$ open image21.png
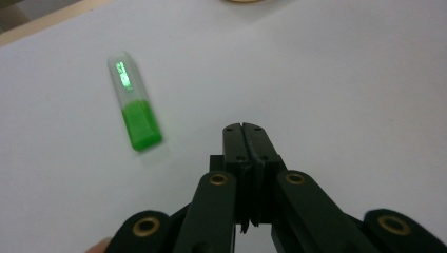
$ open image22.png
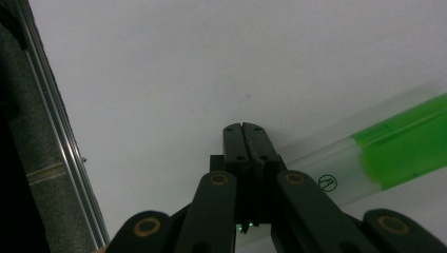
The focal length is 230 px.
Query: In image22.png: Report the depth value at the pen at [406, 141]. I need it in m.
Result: It's roughly 0.079 meters from the lens.
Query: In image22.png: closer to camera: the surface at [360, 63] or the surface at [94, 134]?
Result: The surface at [360, 63], I think.
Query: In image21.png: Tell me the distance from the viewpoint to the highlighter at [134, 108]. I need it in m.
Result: I'd say 0.204 meters.
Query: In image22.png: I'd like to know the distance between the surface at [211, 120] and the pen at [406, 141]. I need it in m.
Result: That's roughly 0.083 meters.
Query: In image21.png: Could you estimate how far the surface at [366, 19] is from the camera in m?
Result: Roughly 0.242 meters.
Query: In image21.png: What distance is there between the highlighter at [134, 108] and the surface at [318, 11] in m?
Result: That's roughly 0.227 meters.
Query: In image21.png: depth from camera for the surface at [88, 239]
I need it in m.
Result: Close to 0.158 meters.
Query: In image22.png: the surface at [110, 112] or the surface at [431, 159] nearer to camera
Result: The closer one is the surface at [431, 159].
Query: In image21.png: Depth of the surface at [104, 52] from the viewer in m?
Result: The depth is 0.274 meters.
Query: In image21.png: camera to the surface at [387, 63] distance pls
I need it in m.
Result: It's about 0.206 meters away.
